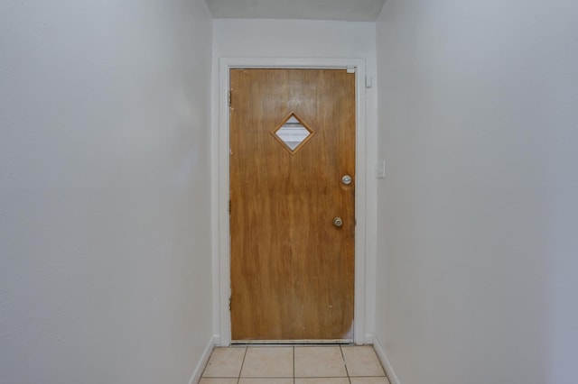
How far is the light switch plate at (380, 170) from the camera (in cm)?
191.7
